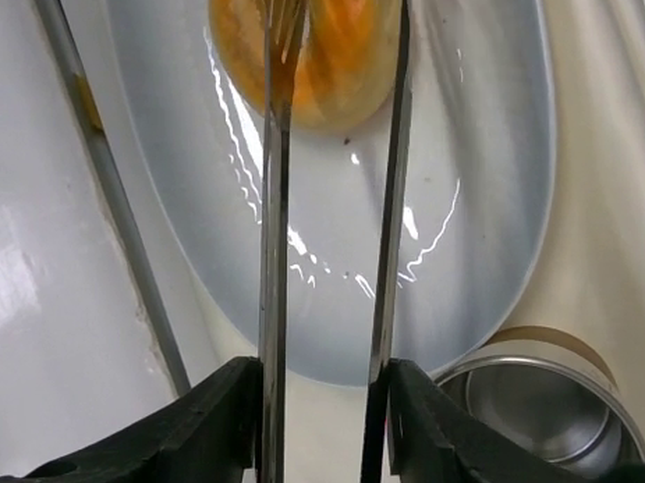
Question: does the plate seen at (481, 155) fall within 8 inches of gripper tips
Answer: Yes

